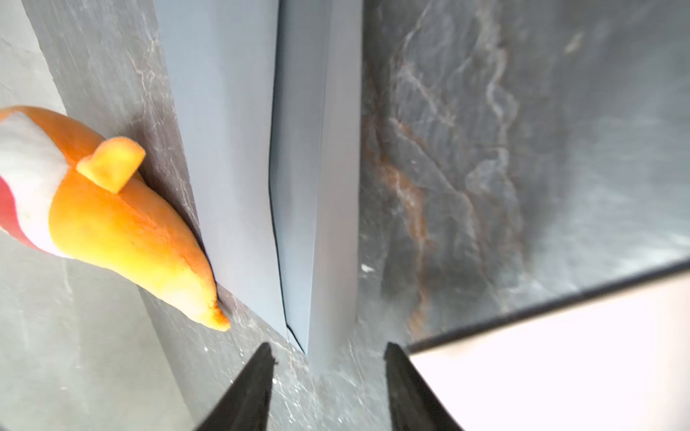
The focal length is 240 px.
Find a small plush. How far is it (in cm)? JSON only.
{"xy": [80, 207], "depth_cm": 15.5}
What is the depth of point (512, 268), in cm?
7.6
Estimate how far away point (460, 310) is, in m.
0.091
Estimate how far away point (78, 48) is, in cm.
20.0
